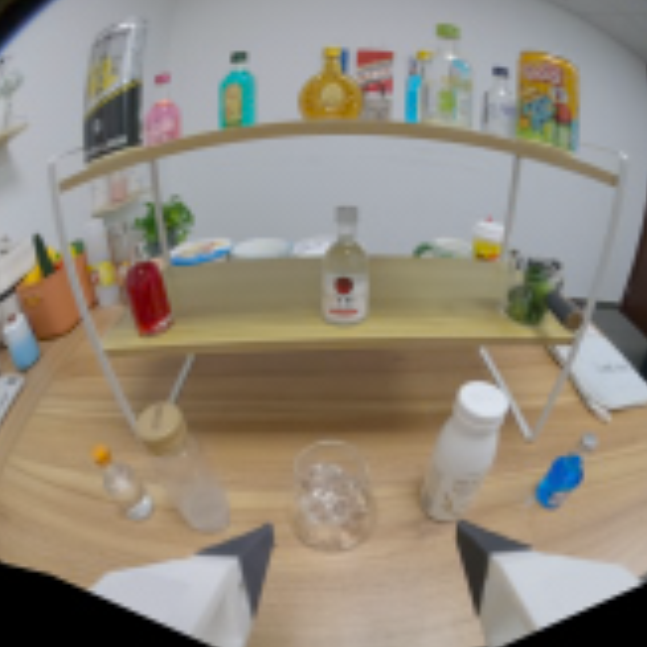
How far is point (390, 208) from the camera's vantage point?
2002 millimetres

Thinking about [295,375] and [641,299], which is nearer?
[295,375]

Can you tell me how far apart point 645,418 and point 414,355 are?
41.9 centimetres

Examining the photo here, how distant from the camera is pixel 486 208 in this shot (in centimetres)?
195.9

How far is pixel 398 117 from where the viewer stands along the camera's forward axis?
171.0 centimetres

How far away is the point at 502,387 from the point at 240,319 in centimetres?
37.0

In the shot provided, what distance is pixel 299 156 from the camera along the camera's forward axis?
1.848m

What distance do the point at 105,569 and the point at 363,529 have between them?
278mm

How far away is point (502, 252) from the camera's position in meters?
0.441

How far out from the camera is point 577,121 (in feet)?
0.598

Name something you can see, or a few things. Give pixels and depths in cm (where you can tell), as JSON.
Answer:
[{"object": "white cap", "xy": [482, 398], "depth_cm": 22.8}, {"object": "round clear glass tumbler", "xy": [331, 498]}, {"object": "red-and-white label", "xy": [347, 295], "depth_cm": 28.1}, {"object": "wooden table", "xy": [371, 601], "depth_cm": 22.2}, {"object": "yellow cap", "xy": [105, 454], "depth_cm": 25.5}, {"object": "tan cork-like lid", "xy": [160, 426], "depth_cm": 22.2}]

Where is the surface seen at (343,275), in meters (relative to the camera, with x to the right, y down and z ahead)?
(0.015, -0.038, 0.273)

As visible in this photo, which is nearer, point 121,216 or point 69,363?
point 69,363

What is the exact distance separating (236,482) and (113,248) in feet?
1.980

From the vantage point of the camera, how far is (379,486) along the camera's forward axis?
0.331 metres

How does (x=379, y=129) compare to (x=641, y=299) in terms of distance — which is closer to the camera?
(x=379, y=129)

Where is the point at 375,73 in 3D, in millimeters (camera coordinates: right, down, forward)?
(242, -1441, 1563)

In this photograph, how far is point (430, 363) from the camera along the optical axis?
0.509 meters
